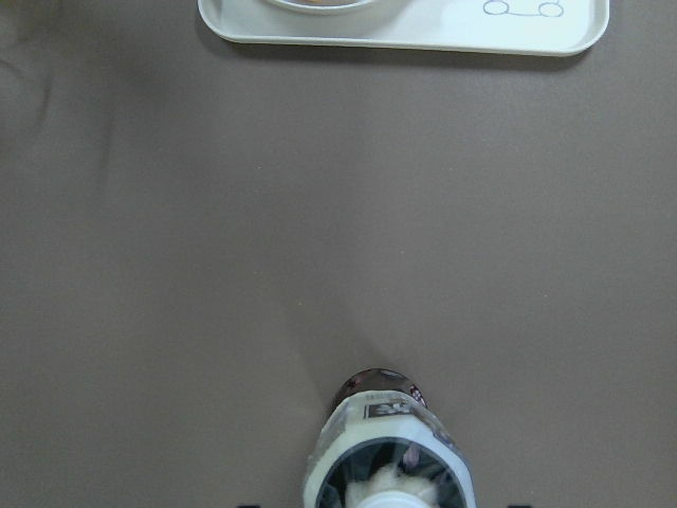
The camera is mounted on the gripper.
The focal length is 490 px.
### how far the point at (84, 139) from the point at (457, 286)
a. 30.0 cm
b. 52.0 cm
a. 30.0 cm

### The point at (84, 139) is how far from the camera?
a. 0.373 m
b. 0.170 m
a. 0.373 m

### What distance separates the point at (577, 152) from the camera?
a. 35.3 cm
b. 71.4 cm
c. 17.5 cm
a. 35.3 cm

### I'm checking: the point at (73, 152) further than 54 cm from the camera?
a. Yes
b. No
b. No

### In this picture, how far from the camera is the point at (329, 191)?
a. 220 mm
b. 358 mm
b. 358 mm

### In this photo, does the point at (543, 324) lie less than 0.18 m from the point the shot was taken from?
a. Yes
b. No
b. No

